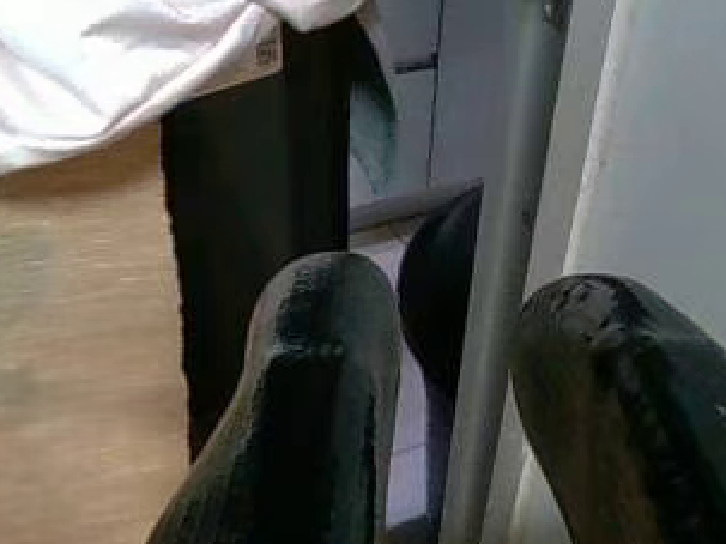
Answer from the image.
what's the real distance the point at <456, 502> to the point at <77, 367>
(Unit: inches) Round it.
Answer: Approximately 9 in.
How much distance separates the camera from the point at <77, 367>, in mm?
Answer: Depth: 373 mm.
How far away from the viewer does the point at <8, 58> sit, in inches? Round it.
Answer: 10 in from the camera.
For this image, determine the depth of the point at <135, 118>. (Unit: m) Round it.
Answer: It's 0.27 m away.
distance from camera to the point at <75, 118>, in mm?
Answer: Depth: 267 mm.
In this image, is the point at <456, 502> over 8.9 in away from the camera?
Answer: yep
